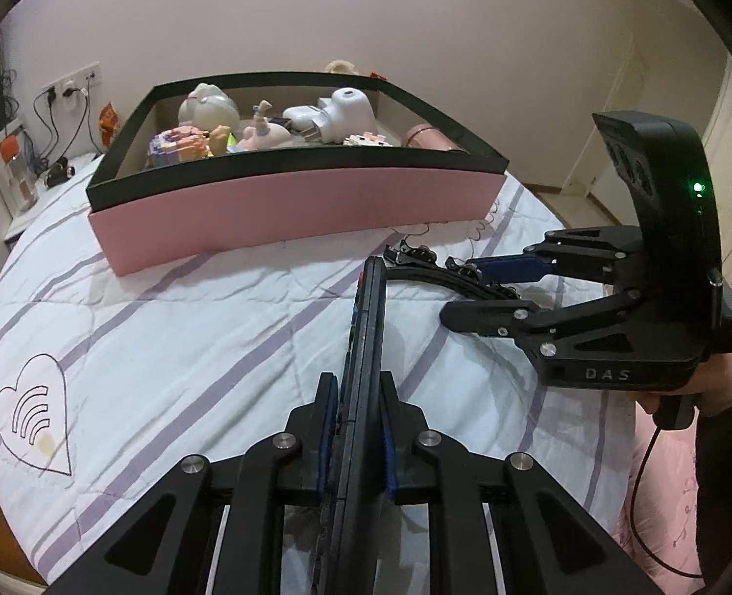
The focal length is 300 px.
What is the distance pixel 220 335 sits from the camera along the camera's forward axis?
0.124 meters

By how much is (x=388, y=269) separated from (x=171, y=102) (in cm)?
29.9

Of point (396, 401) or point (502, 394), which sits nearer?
point (396, 401)

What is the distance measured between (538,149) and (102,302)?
254.3cm

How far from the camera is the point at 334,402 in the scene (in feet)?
0.318

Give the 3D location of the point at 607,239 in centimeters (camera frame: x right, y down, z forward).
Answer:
(15.5, -3.8, 14.4)

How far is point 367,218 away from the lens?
0.187 metres

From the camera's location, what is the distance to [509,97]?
1361 millimetres

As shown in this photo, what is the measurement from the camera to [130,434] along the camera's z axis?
84 mm

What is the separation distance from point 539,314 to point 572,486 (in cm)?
9.7

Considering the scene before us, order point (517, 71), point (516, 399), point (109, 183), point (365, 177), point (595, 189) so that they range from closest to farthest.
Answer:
1. point (109, 183)
2. point (516, 399)
3. point (365, 177)
4. point (517, 71)
5. point (595, 189)

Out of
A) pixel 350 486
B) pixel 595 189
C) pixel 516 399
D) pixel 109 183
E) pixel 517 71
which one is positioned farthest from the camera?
pixel 595 189

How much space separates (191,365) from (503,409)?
147 millimetres

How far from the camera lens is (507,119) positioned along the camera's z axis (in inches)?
59.05

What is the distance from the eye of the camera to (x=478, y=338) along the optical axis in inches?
6.20

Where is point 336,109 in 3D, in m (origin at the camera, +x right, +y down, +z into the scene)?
(-0.024, -0.169, 0.233)

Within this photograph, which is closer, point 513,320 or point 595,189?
point 513,320

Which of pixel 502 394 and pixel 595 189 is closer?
pixel 502 394

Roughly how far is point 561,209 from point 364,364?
9.496ft

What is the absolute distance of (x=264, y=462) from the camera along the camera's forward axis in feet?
0.217

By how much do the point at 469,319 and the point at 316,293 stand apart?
7.9 centimetres

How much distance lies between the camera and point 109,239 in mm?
111

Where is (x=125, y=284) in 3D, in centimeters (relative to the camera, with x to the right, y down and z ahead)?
(-13.0, -0.8, 12.5)
